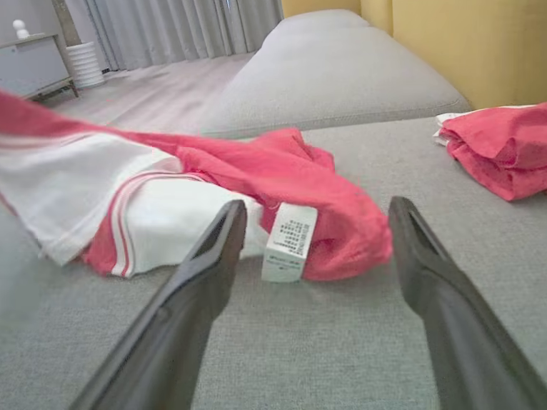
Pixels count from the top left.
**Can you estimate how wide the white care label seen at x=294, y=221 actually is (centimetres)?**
I'd say 2.5 cm.

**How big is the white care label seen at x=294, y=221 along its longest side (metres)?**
0.052 m or so.

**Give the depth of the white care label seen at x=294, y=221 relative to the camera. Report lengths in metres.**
I'd say 0.222 m.

